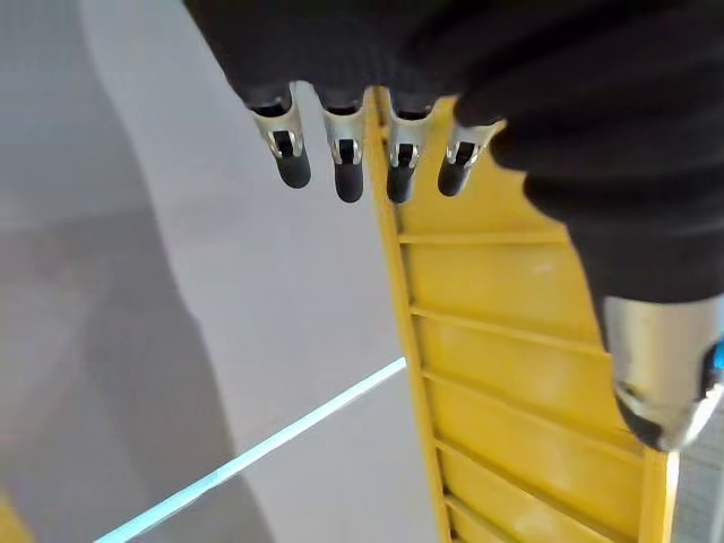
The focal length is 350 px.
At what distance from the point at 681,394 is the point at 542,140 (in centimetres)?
11.1

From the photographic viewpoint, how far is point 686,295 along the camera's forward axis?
0.312ft

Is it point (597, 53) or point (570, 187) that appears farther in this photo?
point (570, 187)

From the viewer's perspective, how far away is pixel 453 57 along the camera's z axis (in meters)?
0.062

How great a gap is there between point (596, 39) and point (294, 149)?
0.364 ft

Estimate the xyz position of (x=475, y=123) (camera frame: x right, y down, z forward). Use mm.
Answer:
(22, -35, 74)

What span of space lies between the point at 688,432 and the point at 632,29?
0.475 ft

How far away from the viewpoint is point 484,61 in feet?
0.197

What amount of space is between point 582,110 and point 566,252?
0.502 feet

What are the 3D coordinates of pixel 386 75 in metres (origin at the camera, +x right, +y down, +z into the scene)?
(0.003, -0.043, 0.070)

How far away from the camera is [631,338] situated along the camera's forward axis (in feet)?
0.369

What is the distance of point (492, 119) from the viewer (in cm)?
7.0

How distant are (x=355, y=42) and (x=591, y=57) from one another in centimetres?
3.8

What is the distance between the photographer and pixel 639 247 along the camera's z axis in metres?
0.088

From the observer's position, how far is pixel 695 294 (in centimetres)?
9.4

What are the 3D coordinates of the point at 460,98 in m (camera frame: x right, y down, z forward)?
(0.018, -0.038, 0.070)

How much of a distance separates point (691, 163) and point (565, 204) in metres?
0.021

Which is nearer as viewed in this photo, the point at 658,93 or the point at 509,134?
the point at 658,93

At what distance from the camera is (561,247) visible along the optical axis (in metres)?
0.194

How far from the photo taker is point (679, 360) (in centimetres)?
11.2
